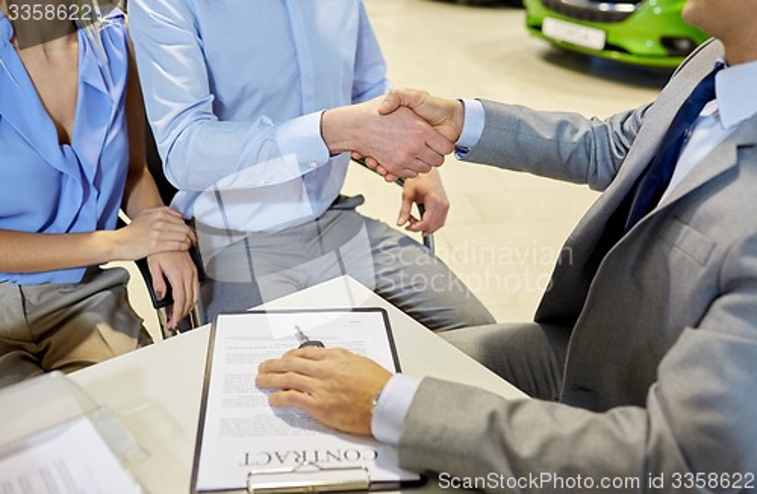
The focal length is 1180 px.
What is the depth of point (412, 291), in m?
2.038
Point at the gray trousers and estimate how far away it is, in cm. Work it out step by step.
Location: (338, 258)
Edge pixels: (205, 261), (486, 309)
Size in pixels = √((486 − 205)² + (309 − 261)²) = 285 px
Real size ≈ 49.6 cm
Distance = focal length × real size / size in pixels = 1180 × 49.6 / 285 = 205.4 cm
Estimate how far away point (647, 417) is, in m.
1.343
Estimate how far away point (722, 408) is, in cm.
129.0
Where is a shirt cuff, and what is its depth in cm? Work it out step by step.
Location: (394, 408)
Edge pixels: (382, 441), (406, 375)
Size in pixels = √((406 − 382)² + (441 − 375)²) = 70 px
Real size ≈ 8.3 cm
Distance = focal length × real size / size in pixels = 1180 × 8.3 / 70 = 139.9 cm
